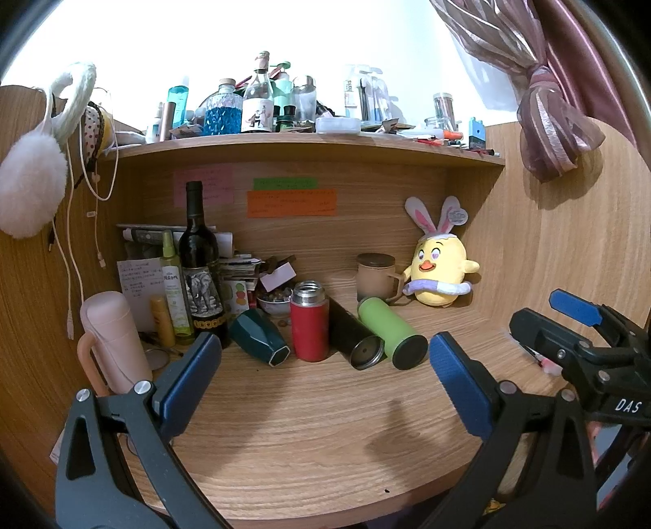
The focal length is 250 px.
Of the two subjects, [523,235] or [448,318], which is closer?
[523,235]

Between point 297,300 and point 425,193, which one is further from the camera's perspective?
point 425,193

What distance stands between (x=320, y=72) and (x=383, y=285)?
551mm

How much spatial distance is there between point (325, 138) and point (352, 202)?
27.2cm

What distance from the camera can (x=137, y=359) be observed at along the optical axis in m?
0.26

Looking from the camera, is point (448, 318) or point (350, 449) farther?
point (448, 318)

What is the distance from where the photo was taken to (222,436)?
0.23 metres

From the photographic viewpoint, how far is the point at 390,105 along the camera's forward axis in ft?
1.82

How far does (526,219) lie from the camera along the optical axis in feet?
1.24

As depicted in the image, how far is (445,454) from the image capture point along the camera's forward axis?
0.656 ft

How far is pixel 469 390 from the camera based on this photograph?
0.07 m

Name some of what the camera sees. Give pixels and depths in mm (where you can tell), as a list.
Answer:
- beige lidded mug [375,277]: 558 mm
- red flask [309,322]: 369 mm
- spray bottle [173,285]: 383 mm
- pen [537,358]
- wine bottle [200,269]: 360 mm
- yellow plush chick [440,273]: 528 mm

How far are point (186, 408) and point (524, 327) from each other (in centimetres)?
16.2

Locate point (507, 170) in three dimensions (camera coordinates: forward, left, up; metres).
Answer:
(0.405, -0.390, 0.201)

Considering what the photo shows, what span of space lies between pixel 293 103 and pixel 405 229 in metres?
0.42

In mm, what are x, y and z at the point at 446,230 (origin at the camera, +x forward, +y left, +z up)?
(576, -307, 83)

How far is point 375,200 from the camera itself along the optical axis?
601mm

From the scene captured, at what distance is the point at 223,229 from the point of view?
1.781 ft
